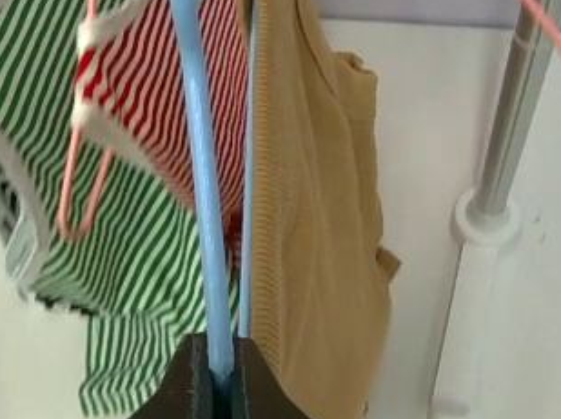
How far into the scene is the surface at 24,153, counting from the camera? Maybe 396 millimetres.
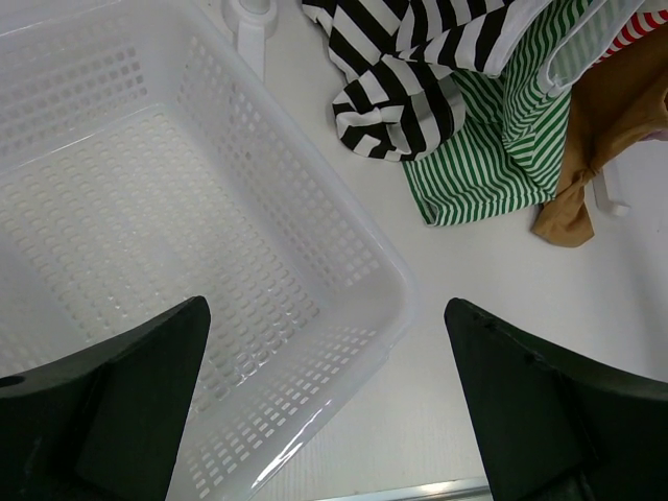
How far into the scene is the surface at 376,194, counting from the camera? Maybe 460 millimetres.
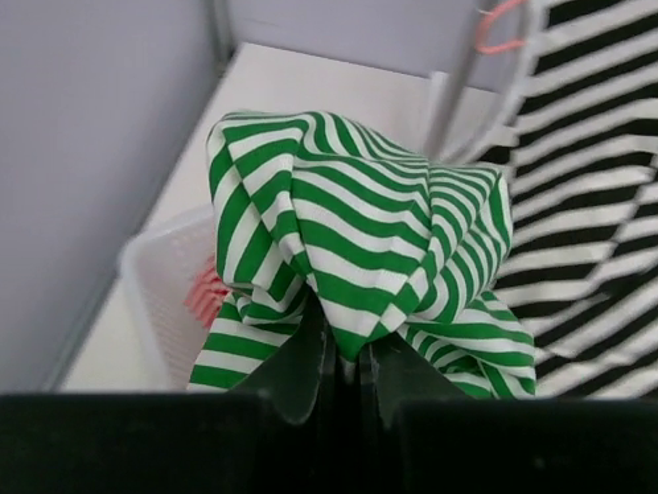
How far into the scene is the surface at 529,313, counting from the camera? Maybe 547 millimetres.
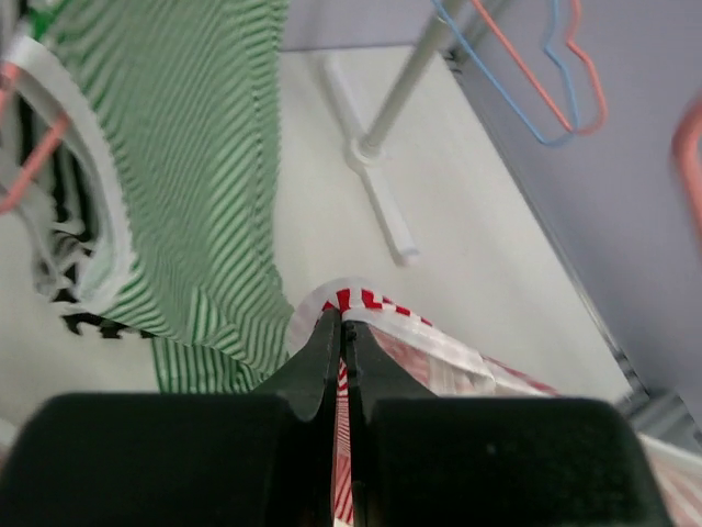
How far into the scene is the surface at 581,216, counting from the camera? Maybe 750 millimetres.
